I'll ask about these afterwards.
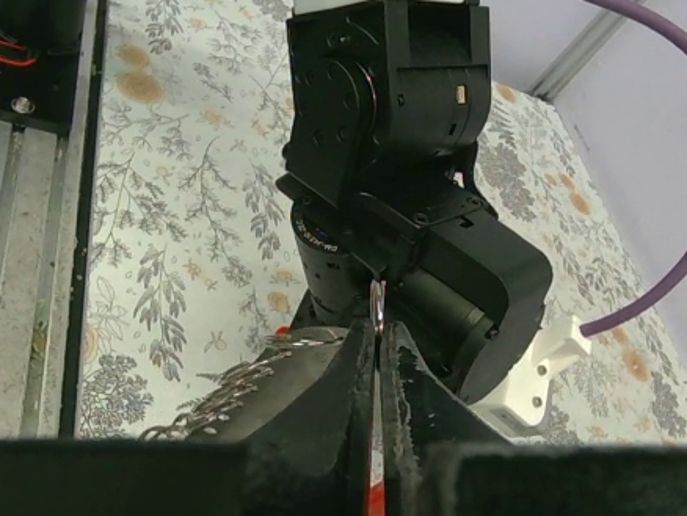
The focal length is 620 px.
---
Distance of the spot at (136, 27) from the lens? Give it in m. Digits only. 0.598
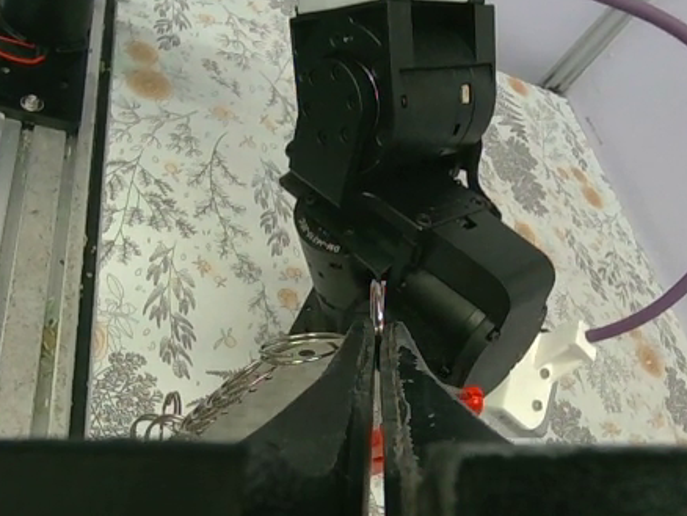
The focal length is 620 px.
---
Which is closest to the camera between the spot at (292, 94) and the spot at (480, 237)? spot at (480, 237)
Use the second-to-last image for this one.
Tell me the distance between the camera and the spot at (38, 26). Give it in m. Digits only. 0.484
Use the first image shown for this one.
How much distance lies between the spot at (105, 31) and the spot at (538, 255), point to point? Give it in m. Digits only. 0.492
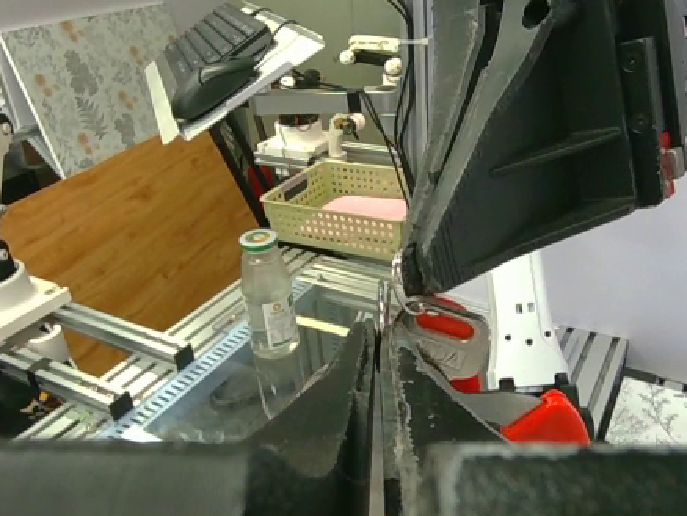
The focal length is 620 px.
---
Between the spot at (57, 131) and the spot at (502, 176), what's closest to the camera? spot at (502, 176)
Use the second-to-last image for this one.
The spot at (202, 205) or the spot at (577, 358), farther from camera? spot at (202, 205)
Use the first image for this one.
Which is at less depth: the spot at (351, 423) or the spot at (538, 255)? spot at (351, 423)
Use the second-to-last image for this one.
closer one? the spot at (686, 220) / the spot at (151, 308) spot at (151, 308)
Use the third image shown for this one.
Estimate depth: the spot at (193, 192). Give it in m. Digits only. 2.323
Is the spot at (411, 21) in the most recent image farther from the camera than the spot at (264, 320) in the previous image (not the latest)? Yes
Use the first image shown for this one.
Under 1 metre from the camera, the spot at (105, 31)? Yes
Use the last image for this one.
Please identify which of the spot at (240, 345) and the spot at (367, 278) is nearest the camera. spot at (240, 345)
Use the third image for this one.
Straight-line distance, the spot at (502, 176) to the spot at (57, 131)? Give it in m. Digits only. 2.201
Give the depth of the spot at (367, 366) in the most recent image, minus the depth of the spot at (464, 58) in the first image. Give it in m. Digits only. -0.136
